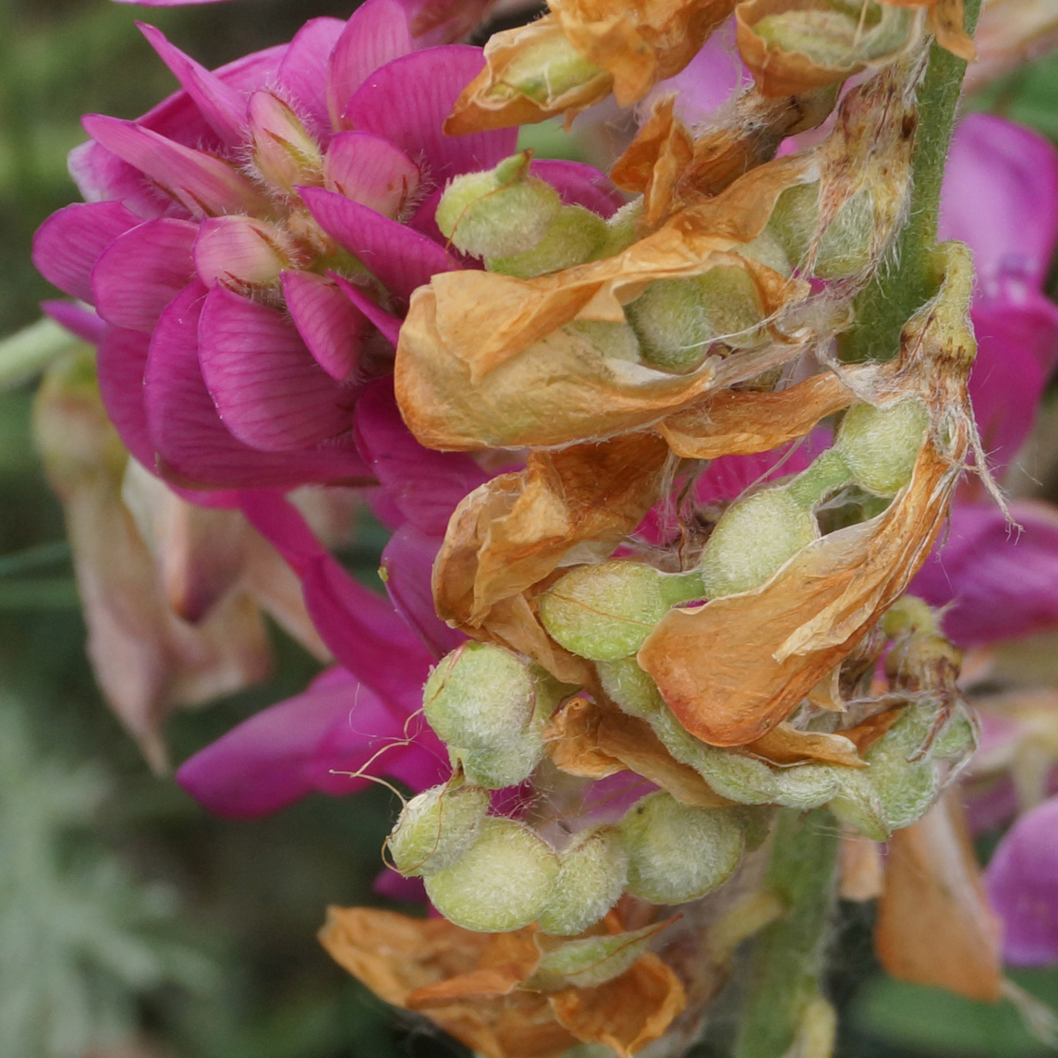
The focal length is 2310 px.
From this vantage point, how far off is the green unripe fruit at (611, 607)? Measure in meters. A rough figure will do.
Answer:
0.06 m
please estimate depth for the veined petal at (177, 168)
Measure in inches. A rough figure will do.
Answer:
3 in
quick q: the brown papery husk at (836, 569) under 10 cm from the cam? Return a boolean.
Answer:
true
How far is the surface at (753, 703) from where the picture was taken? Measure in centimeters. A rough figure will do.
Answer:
6 cm
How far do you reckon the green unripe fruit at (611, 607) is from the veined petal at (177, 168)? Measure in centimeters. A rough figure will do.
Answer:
2 cm
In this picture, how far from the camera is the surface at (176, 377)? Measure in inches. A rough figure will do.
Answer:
3 in
